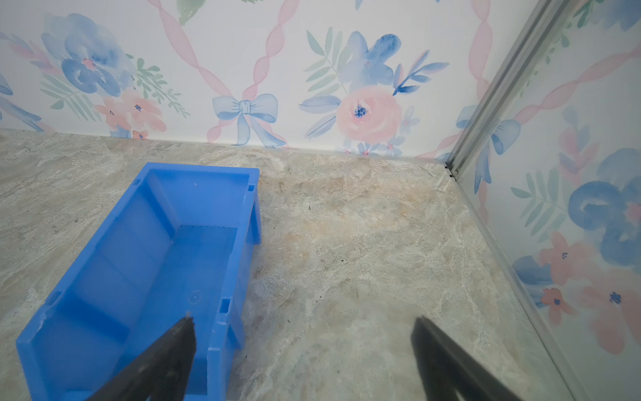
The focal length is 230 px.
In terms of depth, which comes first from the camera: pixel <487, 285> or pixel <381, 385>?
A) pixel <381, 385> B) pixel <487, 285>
A
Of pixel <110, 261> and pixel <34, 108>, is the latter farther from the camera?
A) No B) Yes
B
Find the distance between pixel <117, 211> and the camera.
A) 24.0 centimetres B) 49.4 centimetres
A
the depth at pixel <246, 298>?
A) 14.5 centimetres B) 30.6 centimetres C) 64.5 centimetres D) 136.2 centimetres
B
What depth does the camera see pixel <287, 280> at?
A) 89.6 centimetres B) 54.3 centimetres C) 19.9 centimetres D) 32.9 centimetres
D
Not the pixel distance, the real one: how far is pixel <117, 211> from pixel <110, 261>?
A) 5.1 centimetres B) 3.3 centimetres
A
